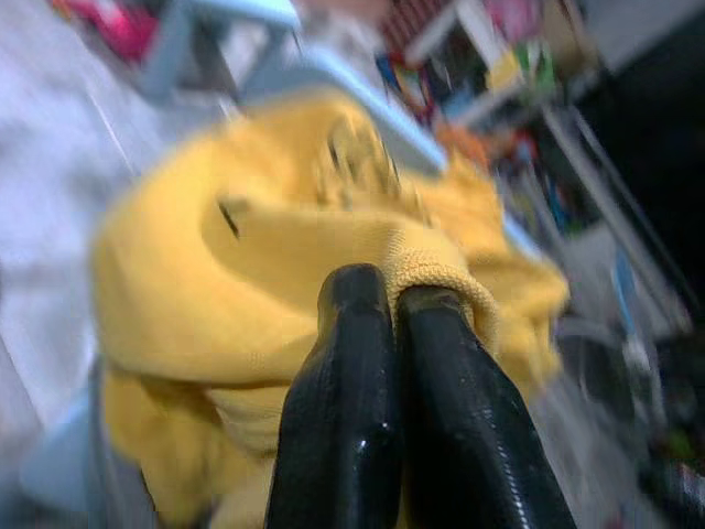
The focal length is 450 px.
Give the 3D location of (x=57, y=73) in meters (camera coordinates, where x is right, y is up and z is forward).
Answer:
(-0.600, 0.386, 0.909)

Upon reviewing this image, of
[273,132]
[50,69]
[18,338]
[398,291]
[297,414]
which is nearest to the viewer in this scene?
[297,414]

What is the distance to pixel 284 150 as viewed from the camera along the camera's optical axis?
24.4 centimetres

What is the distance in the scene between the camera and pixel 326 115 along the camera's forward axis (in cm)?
24.1

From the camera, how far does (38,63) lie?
0.890 metres

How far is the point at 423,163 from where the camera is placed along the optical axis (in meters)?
0.404

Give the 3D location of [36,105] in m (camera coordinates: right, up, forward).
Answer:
(-0.607, 0.303, 0.859)

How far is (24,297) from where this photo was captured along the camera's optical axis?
72.7 centimetres

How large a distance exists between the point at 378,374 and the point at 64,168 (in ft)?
3.214

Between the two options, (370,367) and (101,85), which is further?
(101,85)

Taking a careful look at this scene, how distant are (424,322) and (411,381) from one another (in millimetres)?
10

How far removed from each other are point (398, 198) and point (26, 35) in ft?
3.394

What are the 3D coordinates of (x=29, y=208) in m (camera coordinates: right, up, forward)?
(-0.570, 0.095, 0.787)

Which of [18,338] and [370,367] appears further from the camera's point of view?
[18,338]

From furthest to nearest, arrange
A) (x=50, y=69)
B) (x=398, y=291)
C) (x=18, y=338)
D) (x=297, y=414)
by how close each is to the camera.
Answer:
(x=50, y=69) → (x=18, y=338) → (x=398, y=291) → (x=297, y=414)

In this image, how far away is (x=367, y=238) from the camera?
132 millimetres

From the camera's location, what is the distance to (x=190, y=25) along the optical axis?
0.916 meters

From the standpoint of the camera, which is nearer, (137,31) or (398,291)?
(398,291)

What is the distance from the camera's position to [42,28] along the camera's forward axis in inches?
36.47

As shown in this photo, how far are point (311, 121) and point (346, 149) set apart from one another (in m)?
0.029

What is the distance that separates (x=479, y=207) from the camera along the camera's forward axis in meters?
0.400

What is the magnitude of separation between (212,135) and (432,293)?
206 millimetres

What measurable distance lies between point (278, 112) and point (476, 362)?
0.730 feet
